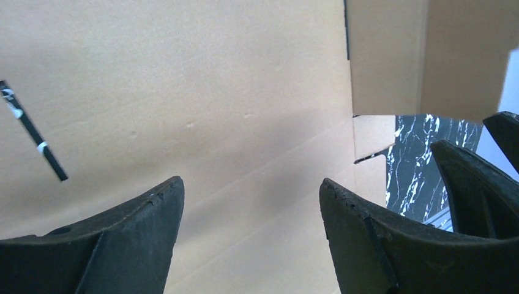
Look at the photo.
[request] In 3D, how far are the fingertips from the cardboard at (x=190, y=89), in millimeters? Leave out the unit.
[reply] 79
